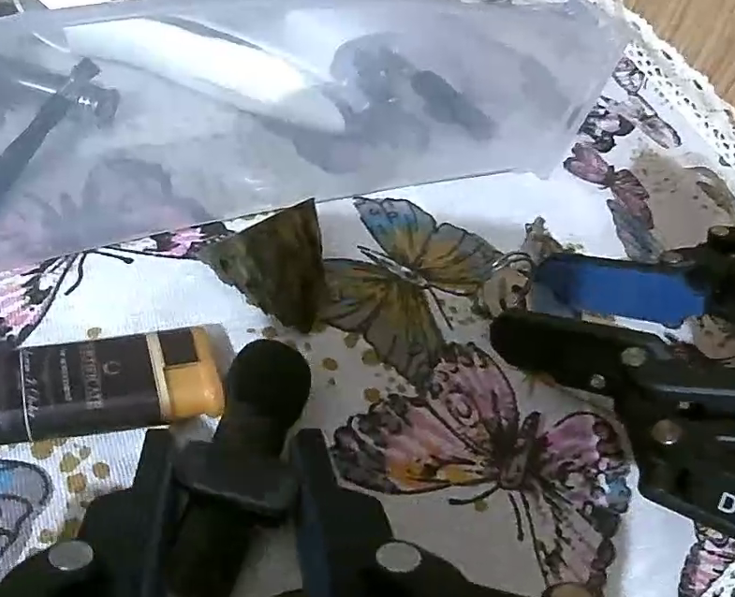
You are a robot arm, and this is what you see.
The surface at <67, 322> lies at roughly 5 inches from the camera.
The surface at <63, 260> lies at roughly 5 inches from the camera.
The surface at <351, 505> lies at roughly 4 inches from the camera.
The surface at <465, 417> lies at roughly 6 inches from the camera.
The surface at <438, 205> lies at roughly 8 inches from the camera.
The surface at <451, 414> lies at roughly 6 inches from the camera.
